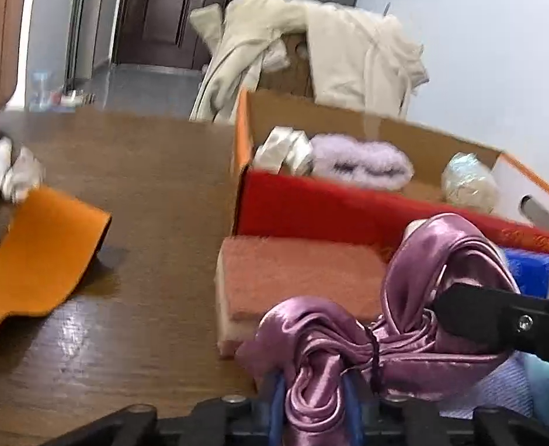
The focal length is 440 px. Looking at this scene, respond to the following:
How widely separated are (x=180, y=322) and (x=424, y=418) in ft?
0.535

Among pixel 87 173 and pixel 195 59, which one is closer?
pixel 87 173

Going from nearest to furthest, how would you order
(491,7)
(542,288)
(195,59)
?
(542,288) < (491,7) < (195,59)

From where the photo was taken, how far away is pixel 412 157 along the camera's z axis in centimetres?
47.9

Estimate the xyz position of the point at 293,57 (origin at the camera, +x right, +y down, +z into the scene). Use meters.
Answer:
(0.039, -0.399, 1.000)

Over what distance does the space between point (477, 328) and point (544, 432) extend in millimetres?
65

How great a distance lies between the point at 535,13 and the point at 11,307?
140.2 centimetres

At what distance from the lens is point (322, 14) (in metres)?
0.969

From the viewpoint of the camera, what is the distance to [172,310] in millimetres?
232

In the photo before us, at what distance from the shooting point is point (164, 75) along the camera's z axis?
3986 millimetres

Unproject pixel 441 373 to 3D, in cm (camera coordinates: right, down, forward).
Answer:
(5.9, 5.3, 14.2)

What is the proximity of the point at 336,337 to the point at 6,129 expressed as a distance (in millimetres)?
457

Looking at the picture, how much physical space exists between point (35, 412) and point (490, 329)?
18.5cm

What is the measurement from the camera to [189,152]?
1.430 ft

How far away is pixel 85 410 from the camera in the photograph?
0.164 meters

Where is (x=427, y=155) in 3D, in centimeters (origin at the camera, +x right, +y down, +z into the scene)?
(17.3, -8.0, 47.8)

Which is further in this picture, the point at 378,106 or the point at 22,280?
the point at 378,106

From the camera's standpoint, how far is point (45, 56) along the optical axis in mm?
2426

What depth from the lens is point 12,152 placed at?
1.226 ft

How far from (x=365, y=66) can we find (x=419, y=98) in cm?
82.9

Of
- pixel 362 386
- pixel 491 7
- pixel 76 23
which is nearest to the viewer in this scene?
pixel 362 386

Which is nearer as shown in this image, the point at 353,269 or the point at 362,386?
the point at 362,386

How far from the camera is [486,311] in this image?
13.2cm
